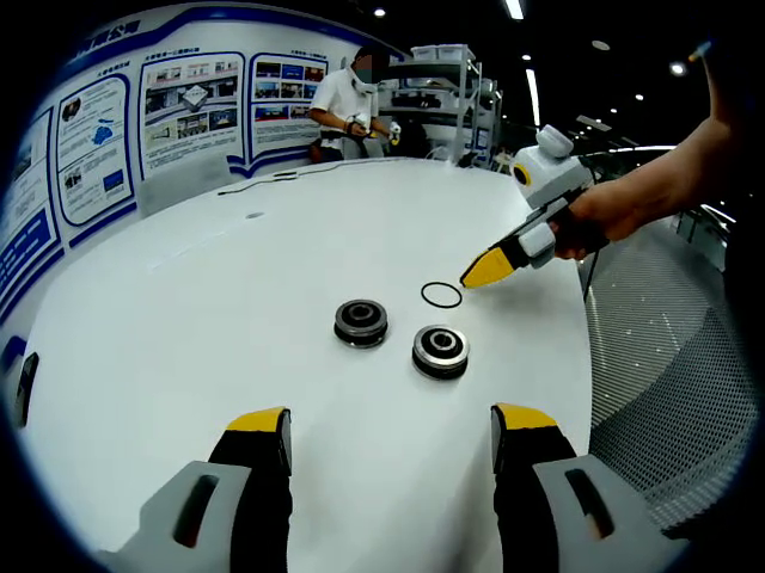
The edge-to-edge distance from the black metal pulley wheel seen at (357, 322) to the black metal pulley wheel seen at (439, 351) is 1.0 inches.
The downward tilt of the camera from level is 34 deg.
